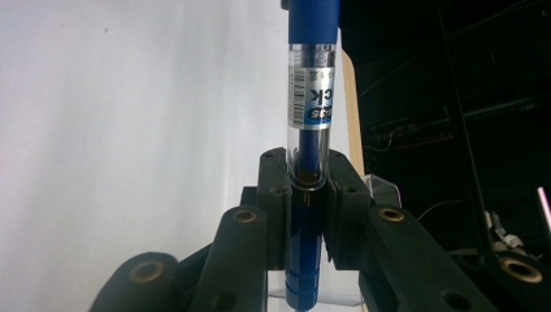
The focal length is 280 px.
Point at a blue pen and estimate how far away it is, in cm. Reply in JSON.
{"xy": [312, 13], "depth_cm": 7.4}
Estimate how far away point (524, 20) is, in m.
0.995
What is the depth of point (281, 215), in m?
0.082
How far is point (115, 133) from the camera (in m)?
0.166
